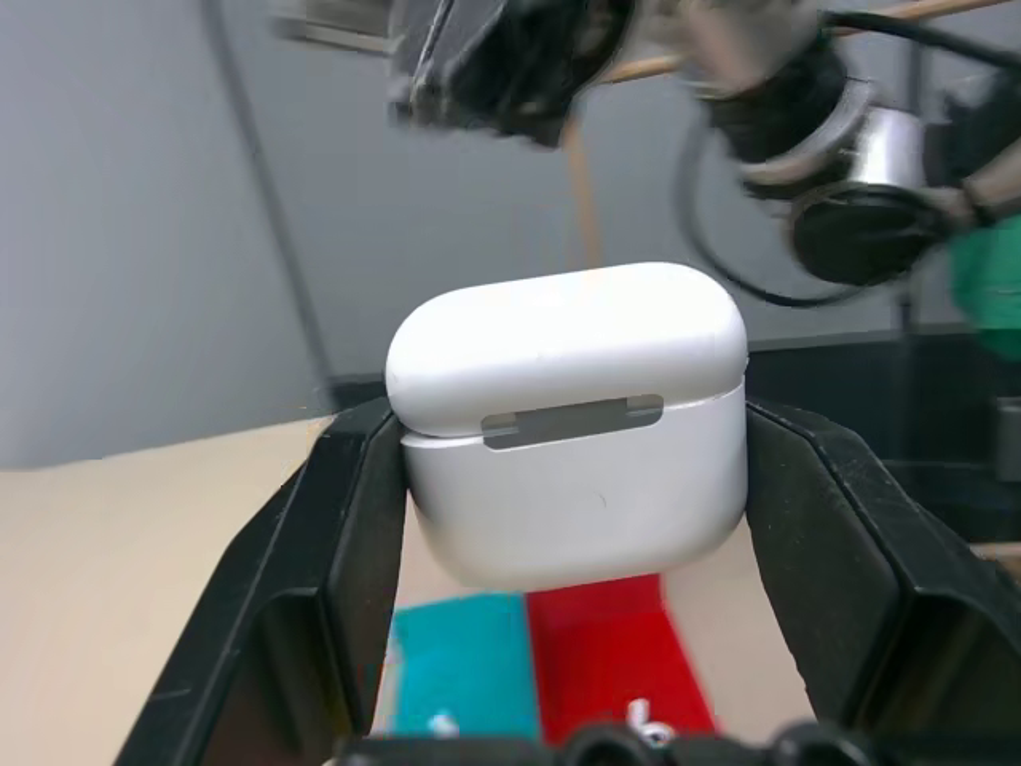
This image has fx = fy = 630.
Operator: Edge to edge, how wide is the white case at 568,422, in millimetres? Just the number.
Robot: 47
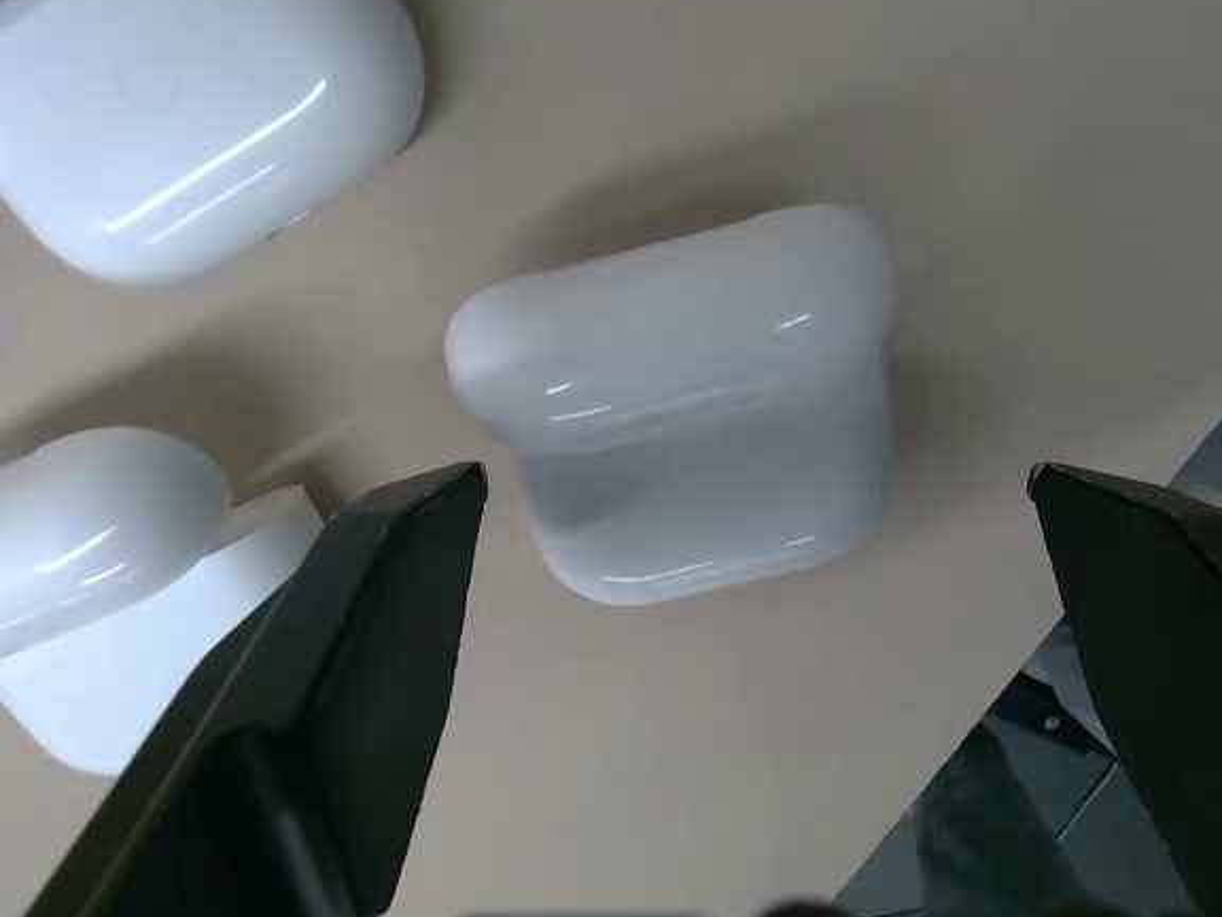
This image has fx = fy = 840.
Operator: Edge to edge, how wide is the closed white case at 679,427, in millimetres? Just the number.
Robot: 48
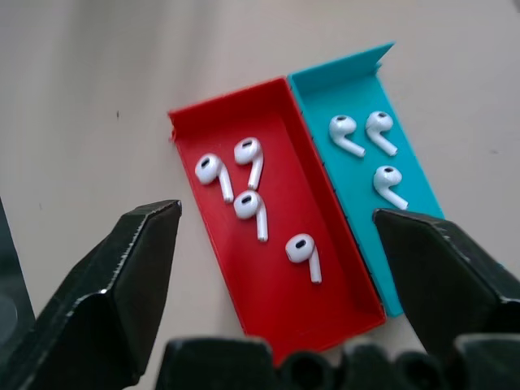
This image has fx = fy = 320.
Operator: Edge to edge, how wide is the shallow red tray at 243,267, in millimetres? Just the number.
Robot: 78
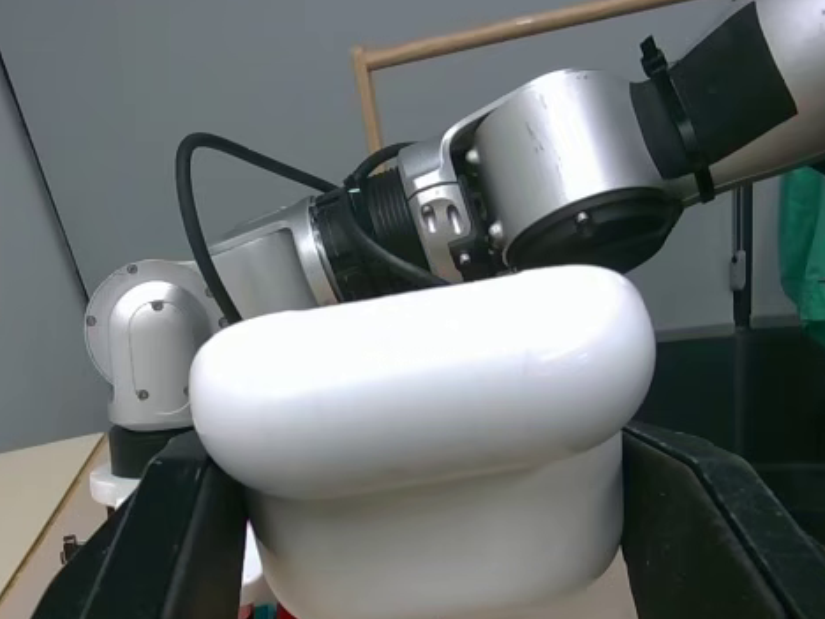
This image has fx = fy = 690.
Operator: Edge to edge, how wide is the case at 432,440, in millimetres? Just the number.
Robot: 44
